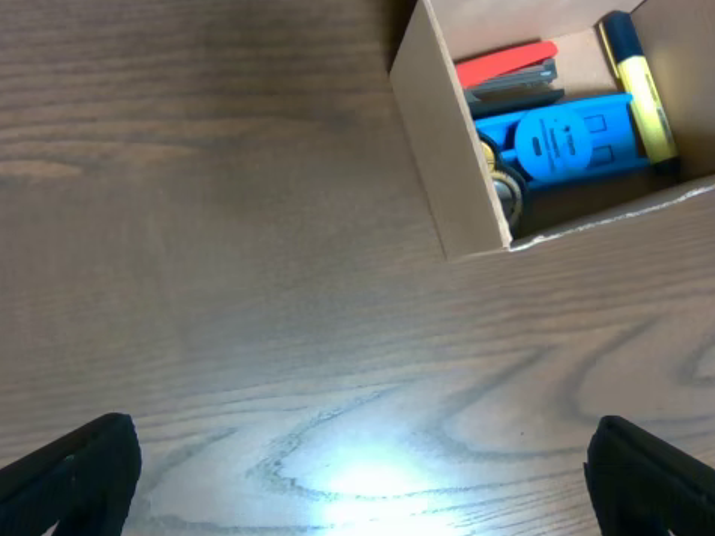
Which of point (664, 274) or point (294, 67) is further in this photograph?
point (664, 274)

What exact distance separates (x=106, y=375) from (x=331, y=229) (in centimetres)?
17.0

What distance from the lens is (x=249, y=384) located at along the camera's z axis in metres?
0.314

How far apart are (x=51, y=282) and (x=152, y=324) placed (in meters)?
0.067

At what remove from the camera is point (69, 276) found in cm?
30.5

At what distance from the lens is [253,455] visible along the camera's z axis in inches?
12.28

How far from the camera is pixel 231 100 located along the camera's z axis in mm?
323

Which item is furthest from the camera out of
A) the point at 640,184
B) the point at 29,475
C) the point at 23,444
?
the point at 640,184

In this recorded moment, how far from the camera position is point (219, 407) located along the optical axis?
311 mm

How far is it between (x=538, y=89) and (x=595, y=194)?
8.5cm

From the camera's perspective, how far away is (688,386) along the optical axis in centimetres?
34.9

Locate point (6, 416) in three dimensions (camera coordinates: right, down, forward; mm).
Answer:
(-215, 91, 297)

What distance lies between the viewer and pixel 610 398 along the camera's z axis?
34.2 cm

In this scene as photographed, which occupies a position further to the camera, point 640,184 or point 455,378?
point 640,184

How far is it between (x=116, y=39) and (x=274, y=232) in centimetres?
16.2

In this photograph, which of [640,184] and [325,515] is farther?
[640,184]

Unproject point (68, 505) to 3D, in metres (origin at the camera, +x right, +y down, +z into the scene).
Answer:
(-0.045, 0.037, 0.076)

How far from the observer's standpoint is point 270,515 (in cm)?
31.1

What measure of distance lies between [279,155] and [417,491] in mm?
241

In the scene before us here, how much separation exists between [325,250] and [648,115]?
0.240 meters

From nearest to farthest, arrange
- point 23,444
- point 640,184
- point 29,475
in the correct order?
point 29,475
point 23,444
point 640,184

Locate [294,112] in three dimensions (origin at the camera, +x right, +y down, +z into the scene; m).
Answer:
(-0.042, -0.104, 0.327)

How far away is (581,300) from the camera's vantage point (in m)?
0.343
